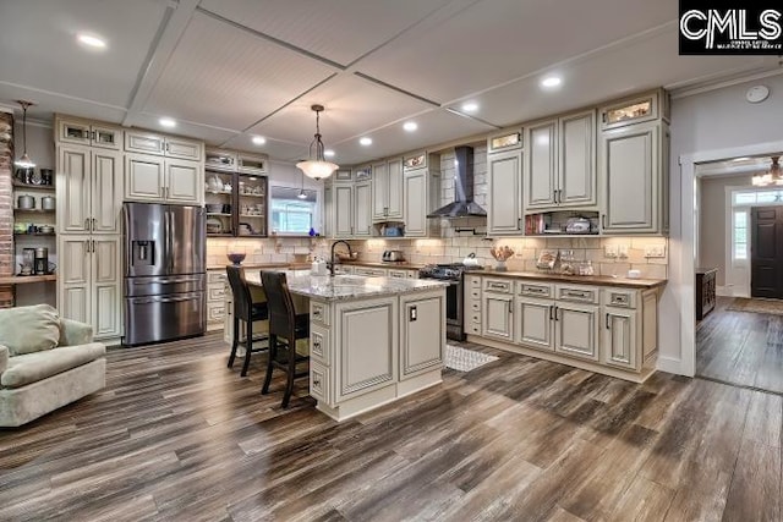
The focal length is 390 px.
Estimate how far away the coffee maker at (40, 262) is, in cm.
446.5
